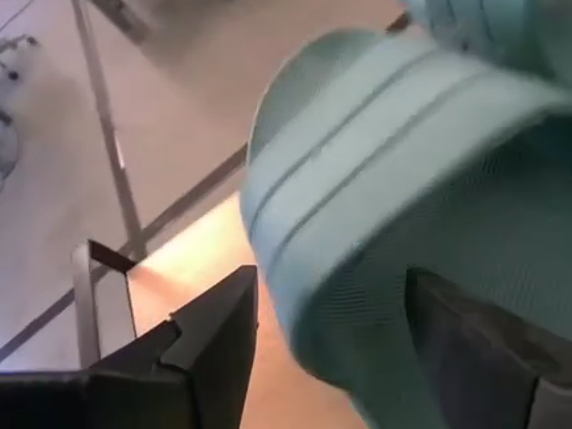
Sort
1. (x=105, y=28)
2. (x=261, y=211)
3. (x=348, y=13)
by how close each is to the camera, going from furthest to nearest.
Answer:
1. (x=105, y=28)
2. (x=348, y=13)
3. (x=261, y=211)

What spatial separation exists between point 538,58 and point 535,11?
17 millimetres

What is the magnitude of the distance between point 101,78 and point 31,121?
57.4 centimetres

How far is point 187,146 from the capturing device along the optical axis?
1864 millimetres

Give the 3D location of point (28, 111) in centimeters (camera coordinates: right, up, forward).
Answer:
(-165.4, 66.0, 275.7)

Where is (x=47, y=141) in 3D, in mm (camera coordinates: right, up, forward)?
(-1377, 424, 2478)

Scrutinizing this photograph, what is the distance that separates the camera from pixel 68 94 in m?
2.612

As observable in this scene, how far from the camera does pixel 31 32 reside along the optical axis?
3348 mm

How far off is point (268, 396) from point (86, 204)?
206.2 cm

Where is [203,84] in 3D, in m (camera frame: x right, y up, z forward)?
(-0.389, 0.615, 2.022)

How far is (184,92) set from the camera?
2.063 metres

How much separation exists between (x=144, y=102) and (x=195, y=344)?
231.2cm

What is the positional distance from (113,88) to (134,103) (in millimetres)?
284

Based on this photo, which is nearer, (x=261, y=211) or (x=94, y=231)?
(x=261, y=211)

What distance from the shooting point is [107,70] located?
2523mm

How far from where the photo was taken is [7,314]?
6.366ft

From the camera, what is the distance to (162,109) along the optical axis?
6.847 ft

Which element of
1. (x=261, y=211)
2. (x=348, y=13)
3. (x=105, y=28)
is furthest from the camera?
(x=105, y=28)

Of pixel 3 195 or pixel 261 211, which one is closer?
pixel 261 211

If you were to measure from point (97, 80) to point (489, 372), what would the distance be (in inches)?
111.92

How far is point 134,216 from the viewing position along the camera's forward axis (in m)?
1.807

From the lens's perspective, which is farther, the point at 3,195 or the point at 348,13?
the point at 3,195

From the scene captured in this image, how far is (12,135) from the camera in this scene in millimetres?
2695
